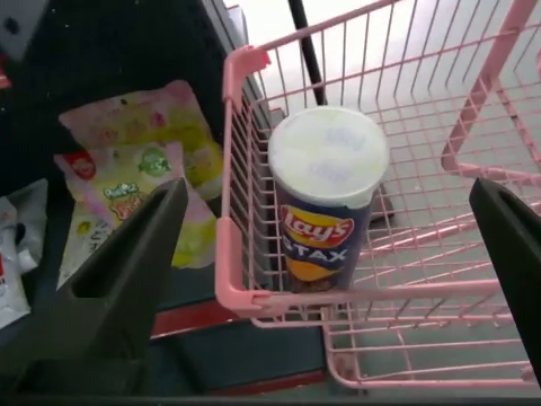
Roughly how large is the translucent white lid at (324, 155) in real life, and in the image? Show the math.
Actual size ≈ 6.7 cm
Endpoints: (268, 150), (388, 162)
Apparent size = √((388 − 268)² + (162 − 150)²) = 121 px
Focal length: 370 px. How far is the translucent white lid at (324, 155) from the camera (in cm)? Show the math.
Distance from the camera = focal length × actual size ÷ apparent size = 370 × 6.7 ÷ 121 = 20.5 cm
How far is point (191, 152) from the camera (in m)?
0.519
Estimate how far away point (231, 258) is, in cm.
28.3
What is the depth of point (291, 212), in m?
0.219
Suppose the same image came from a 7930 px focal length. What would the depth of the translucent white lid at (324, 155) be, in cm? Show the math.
Distance from the camera = focal length × actual size ÷ apparent size = 7930 × 6.7 ÷ 121 = 439.1 cm
